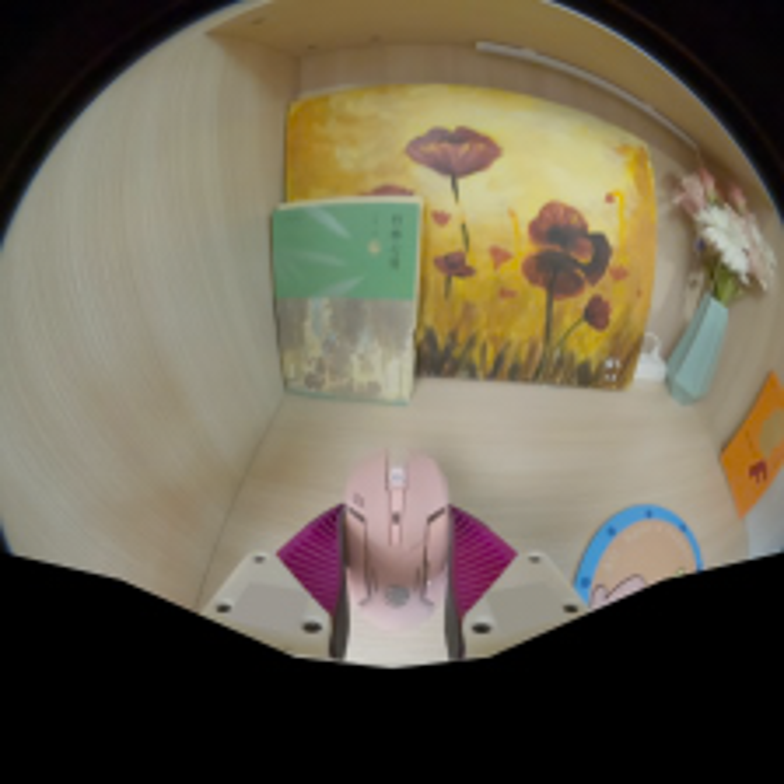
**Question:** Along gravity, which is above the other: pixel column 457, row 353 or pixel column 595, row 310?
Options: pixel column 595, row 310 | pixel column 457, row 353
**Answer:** pixel column 595, row 310

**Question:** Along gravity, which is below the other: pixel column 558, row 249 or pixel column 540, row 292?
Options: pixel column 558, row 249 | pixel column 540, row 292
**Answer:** pixel column 540, row 292

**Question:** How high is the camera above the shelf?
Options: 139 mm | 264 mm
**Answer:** 264 mm

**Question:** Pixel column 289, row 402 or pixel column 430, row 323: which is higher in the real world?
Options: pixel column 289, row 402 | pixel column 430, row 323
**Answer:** pixel column 430, row 323

